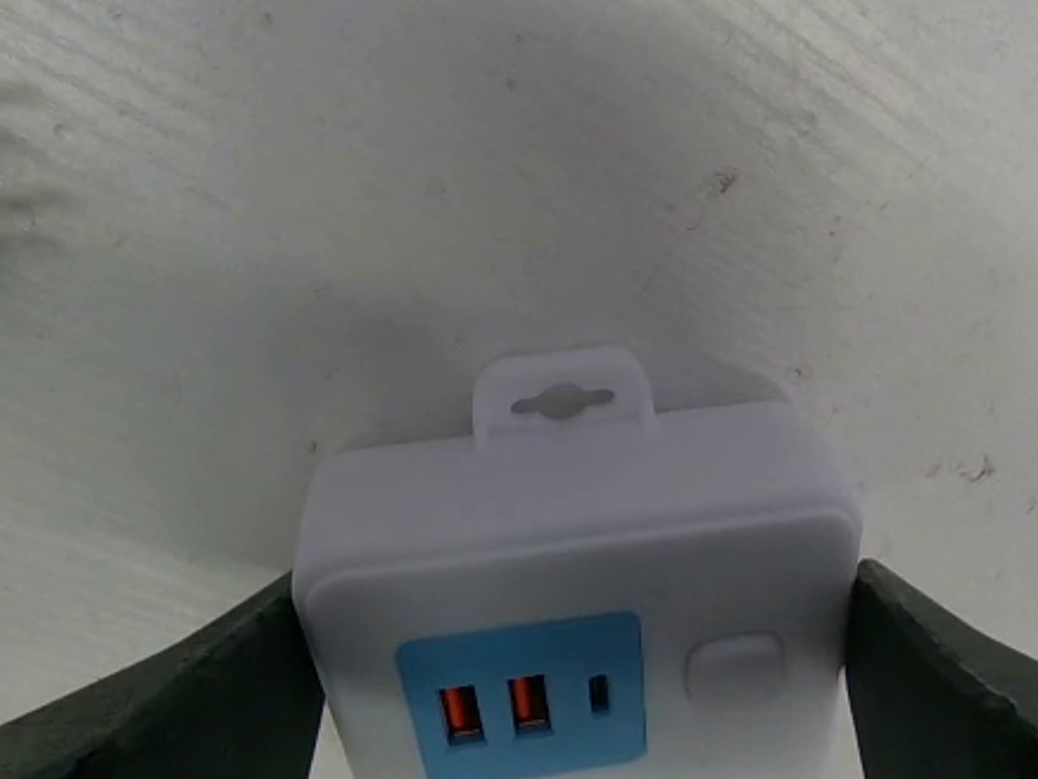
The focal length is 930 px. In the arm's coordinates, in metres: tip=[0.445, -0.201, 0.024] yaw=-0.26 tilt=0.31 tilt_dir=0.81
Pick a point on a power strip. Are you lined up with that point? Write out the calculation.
Power strip: pixel (573, 611)
Spot straight below the gripper: (593, 576)
Error right in the picture ≈ -0.005 m
Error up in the picture ≈ 0.013 m (measured in the arm's xy plane; from this camera angle, the point appears below the landing spot)
Picture right, in the arm's axes = (cos(yaw), sin(yaw)) = (cos(-0.26), sin(-0.26)) = (0.966, -0.257)
Picture up, in the arm's axes = (-sin(yaw), cos(yaw)) = (0.257, 0.966)
Move = error right × picture right + error up × picture up = -0.005 × (0.966, -0.257) + 0.013 × (0.257, 0.966) = (-0.001, 0.014) m
Goal = tip + move = (0.445, -0.201) + (-0.001, 0.014) = (0.444, -0.187) m
Length of the move = √((-0.001)² + 0.014²) = 0.014 m
Lined up (within 0.02 m)? 0.014 < 0.02, so yes
